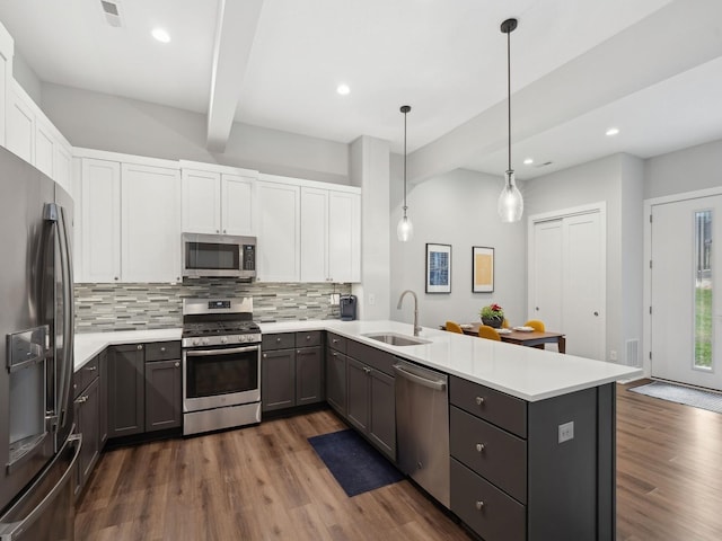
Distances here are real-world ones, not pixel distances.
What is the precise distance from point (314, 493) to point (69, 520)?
1326 millimetres

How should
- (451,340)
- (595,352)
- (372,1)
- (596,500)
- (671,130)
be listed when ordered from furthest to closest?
(595,352) → (671,130) → (451,340) → (372,1) → (596,500)

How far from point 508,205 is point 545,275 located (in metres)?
4.17

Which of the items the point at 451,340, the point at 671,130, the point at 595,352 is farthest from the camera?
the point at 595,352

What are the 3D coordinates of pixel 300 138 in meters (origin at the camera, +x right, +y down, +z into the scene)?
(-0.74, -1.62, 4.49)

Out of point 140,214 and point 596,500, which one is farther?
point 140,214

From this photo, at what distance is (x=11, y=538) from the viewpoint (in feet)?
3.43

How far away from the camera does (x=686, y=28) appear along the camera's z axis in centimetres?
222

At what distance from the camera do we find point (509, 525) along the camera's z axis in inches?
66.1

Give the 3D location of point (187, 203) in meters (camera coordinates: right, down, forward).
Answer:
(-1.67, -0.65, 3.54)

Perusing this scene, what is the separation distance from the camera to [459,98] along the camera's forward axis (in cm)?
356

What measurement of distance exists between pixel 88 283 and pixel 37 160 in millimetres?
1319

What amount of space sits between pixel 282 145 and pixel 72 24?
213cm

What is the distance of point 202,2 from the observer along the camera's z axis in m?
2.33

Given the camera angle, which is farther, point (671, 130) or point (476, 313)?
point (476, 313)

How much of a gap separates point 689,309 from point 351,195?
459 centimetres

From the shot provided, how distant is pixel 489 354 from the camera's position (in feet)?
7.98

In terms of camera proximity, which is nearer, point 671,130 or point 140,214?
point 140,214

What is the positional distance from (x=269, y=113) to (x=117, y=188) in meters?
1.65

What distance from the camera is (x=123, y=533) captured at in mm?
2023

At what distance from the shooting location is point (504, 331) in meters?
4.45

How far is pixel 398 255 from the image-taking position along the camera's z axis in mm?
5152

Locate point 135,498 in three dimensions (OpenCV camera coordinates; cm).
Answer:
(-143, 145, 233)
